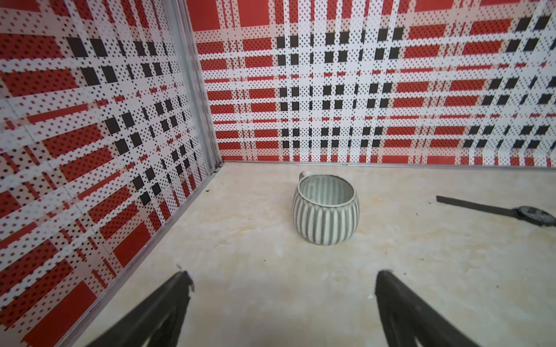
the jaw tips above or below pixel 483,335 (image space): above
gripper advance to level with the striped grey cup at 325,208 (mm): 147
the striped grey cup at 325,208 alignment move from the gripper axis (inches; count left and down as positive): [-2.3, 2.7]
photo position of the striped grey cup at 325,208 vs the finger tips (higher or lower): higher
